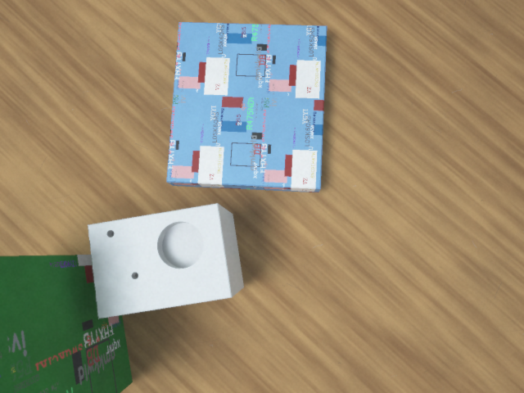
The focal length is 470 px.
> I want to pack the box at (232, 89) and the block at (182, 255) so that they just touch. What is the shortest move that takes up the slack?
Around 19 mm.
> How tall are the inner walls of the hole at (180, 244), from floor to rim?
Around 12 mm.
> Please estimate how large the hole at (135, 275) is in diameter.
Around 4 mm.
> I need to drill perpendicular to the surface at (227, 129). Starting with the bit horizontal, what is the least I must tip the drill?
Around 90°.
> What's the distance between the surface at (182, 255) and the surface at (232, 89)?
Around 131 mm.
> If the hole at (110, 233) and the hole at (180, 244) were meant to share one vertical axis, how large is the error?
Around 42 mm.
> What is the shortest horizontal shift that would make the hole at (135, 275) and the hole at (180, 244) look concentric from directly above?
Around 32 mm.
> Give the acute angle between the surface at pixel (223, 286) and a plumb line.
Around 90°.
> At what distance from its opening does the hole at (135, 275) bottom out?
Around 7 mm.
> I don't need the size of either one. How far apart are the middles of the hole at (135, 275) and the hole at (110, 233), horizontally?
Around 29 mm.
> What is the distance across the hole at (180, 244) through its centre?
Around 28 mm.
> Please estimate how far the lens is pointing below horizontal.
Around 83°.
